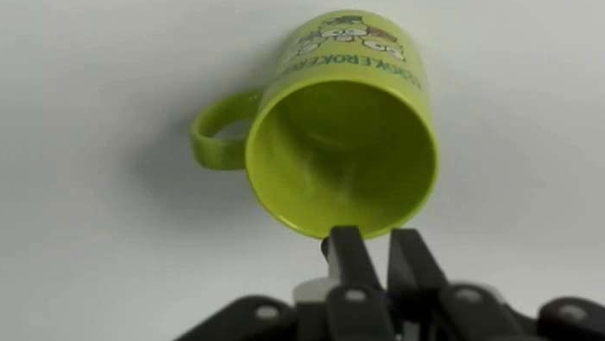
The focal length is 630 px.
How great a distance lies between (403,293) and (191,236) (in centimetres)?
29.9

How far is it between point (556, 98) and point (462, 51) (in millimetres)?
59

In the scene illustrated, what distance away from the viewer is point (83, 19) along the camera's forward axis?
1.175ft

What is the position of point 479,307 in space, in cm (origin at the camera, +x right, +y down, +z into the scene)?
(3.5, 2.7, 12.5)

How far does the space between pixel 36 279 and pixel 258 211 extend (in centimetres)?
19.4

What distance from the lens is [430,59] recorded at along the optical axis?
35.1 centimetres

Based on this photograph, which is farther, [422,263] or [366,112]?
[366,112]

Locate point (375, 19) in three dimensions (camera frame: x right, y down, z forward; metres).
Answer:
(0.037, -0.077, 0.331)

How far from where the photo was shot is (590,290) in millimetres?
423

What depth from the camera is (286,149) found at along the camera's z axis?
341 millimetres

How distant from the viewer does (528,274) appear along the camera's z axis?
42.0 cm

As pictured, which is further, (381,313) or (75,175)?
(75,175)

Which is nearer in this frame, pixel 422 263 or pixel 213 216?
pixel 422 263

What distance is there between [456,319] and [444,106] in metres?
0.257

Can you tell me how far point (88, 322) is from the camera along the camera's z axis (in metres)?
0.494

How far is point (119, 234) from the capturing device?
44.0cm

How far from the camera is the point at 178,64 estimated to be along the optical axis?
1.205 ft

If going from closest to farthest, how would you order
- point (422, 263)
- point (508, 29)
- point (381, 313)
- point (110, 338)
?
point (381, 313) → point (422, 263) → point (508, 29) → point (110, 338)

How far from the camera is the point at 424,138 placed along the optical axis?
286 millimetres

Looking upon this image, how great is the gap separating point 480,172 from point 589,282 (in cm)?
11.3

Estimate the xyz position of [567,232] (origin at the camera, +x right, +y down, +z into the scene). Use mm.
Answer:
(164, 39, 401)

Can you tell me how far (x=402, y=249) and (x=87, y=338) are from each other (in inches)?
16.49

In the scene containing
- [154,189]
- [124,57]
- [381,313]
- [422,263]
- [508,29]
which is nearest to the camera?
[381,313]
